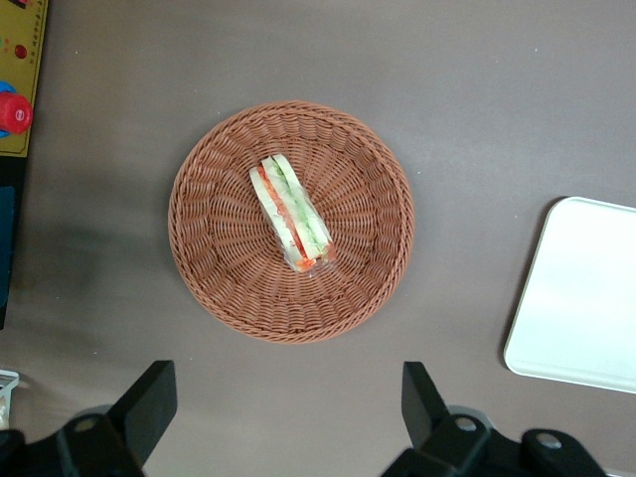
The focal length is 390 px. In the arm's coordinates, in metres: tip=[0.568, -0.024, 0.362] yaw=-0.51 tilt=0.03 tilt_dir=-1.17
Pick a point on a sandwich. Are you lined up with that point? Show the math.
Sandwich: at (292, 213)
Going straight down, the gripper lands at: (303, 251)
Offset right in the image ≈ -0.011 m
Offset up in the image ≈ 0.038 m
Image right, in the arm's axes = (cos(yaw), sin(yaw)) = (cos(-0.51), sin(-0.51)) = (0.873, -0.488)
Image up, in the arm's axes = (-sin(yaw), cos(yaw)) = (0.488, 0.873)
Move = offset right * image right + offset up * image up = -0.011 * (0.873, -0.488) + 0.038 * (0.488, 0.873) = (0.009, 0.039) m
Target = tip + move = (0.568, -0.024) + (0.009, 0.039) = (0.577, 0.015) m
Distance to move = sqrt(0.009^2 + 0.039^2) = 0.040 m
Lined up (within 0.02 m)? 0.040 >= 0.02, so no
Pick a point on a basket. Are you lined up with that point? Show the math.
Basket: at (209, 249)
Going straight down, the gripper lands at: (303, 251)
Offset right in the image ≈ -0.125 m
Offset up in the image ≈ -0.017 m
Image right, in the arm's axes = (cos(yaw), sin(yaw)) = (cos(-0.51), sin(-0.51)) = (0.873, -0.488)
Image up, in the arm's axes = (-sin(yaw), cos(yaw)) = (0.488, 0.873)
Move = offset right * image right + offset up * image up = -0.125 * (0.873, -0.488) + (-0.017) * (0.488, 0.873) = (-0.117, 0.046) m
Target = tip + move = (0.568, -0.024) + (-0.117, 0.046) = (0.451, 0.022) m
Distance to move = sqrt((-0.117)^2 + 0.046^2) = 0.126 m
Lined up (within 0.02 m)? 0.126 >= 0.02, so no
